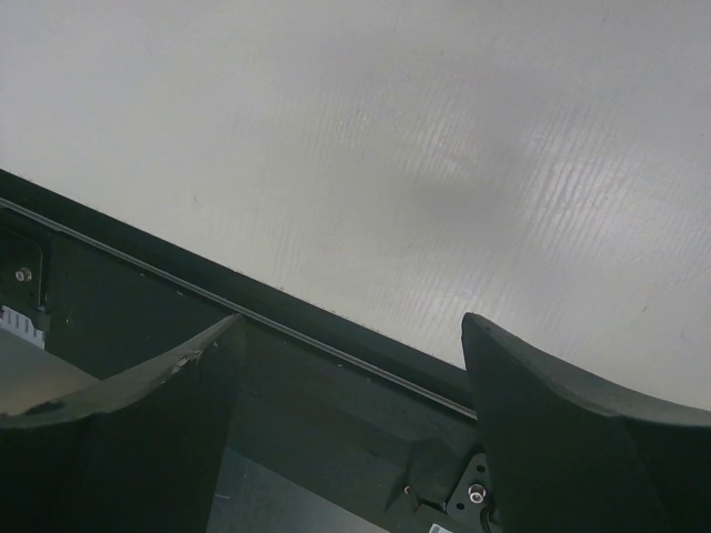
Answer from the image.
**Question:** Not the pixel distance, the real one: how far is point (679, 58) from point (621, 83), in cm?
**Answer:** 2.8

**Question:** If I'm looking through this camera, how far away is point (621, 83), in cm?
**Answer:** 24.2

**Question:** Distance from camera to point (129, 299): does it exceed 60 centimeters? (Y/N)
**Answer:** N.

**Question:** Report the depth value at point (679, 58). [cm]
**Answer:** 23.2

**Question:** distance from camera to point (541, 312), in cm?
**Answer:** 28.6

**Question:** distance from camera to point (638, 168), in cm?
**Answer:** 25.0

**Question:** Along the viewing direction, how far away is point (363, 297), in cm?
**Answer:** 32.0

